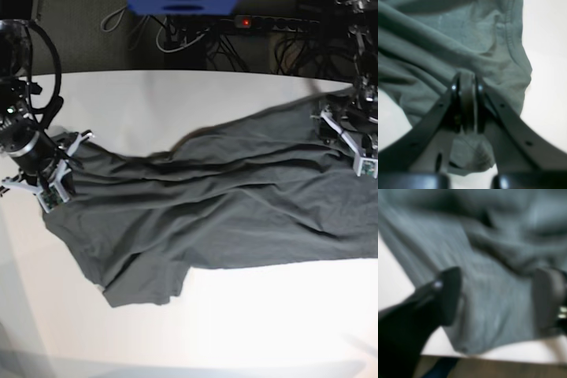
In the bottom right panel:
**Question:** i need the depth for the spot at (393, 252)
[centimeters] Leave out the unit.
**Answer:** 15.9

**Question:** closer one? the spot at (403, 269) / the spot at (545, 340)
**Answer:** spot at (545, 340)

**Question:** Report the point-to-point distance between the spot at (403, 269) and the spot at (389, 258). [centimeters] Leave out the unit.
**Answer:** 2.6

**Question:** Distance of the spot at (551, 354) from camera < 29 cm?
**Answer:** yes

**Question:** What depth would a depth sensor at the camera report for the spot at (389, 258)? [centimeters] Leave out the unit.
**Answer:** 17.0

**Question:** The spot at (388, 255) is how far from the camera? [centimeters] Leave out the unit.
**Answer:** 16.9

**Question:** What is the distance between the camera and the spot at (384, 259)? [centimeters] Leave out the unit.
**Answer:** 17.3

